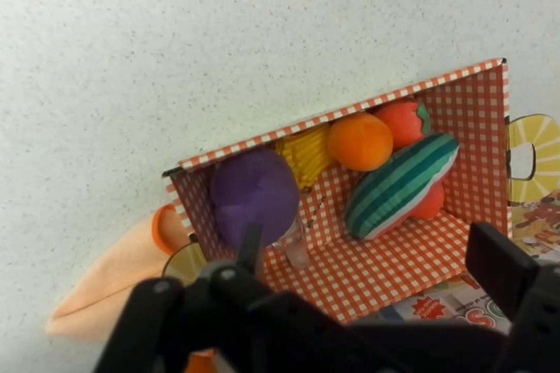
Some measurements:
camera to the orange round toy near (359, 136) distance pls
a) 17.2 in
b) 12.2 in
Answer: b
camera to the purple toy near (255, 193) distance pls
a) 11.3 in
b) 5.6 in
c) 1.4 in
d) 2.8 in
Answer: a
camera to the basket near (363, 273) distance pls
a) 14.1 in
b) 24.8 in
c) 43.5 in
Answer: a
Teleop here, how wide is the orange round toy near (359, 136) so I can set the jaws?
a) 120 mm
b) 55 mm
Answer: b
